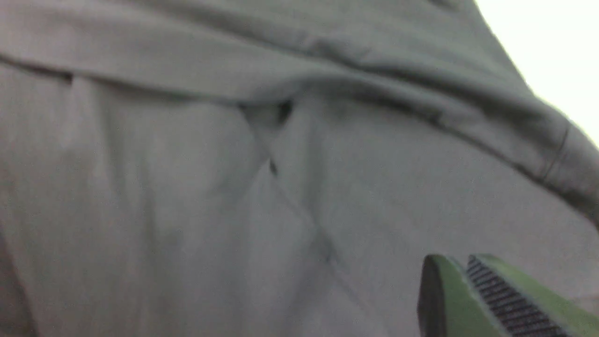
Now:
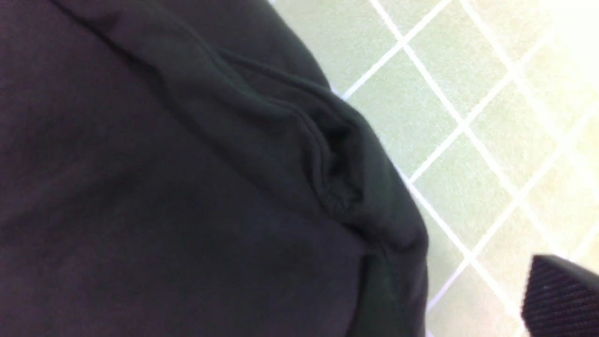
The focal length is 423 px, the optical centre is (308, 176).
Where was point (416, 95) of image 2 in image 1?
out of view
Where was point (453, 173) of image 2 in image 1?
out of view
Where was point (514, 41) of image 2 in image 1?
out of view
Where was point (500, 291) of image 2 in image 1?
[529, 14]
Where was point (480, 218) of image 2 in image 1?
out of view
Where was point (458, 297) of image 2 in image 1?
[507, 16]
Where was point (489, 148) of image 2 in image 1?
out of view
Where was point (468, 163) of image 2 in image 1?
out of view
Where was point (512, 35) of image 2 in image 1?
out of view
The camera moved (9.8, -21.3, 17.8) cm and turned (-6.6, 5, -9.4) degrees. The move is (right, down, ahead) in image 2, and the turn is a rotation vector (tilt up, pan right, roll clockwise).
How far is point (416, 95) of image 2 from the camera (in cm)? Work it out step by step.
Match in image 1: out of view, so can't triangulate
Depth: about 18.7 cm
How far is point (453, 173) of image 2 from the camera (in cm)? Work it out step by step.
Match in image 1: out of view, so can't triangulate
Depth: about 19.5 cm
